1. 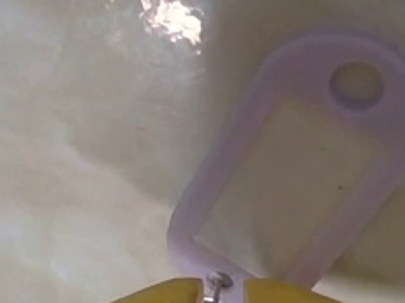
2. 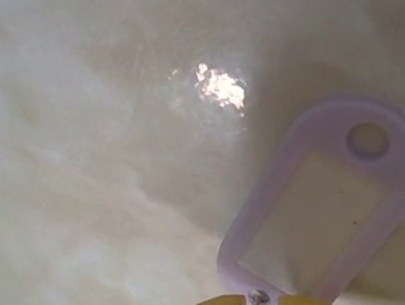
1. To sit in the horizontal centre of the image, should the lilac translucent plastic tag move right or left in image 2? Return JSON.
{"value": "left"}
